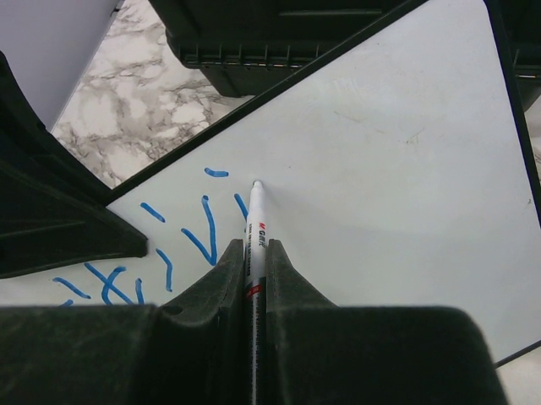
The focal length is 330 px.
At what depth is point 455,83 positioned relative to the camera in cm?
17.8

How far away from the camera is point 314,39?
0.32 metres

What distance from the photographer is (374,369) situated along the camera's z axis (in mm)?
32

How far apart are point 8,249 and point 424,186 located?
0.761 feet

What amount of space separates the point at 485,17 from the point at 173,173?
0.18m

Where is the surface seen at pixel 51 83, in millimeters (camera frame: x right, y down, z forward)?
(-413, -225, 611)

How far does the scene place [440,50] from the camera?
170mm

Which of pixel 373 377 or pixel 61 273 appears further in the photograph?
pixel 61 273

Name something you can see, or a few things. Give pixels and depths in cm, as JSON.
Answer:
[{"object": "white marker", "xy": [254, 245], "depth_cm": 13.6}]

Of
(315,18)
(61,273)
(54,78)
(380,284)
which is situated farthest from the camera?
(54,78)

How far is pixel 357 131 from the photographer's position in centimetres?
18.3

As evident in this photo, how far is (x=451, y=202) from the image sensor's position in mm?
207

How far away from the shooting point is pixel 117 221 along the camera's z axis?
0.18 metres

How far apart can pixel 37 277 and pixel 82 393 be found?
0.21 metres

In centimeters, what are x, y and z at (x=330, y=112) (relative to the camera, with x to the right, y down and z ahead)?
(3.1, -4.9, 17.7)

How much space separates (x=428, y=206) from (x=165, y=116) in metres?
0.43

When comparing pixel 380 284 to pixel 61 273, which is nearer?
pixel 61 273

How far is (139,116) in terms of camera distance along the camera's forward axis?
532mm
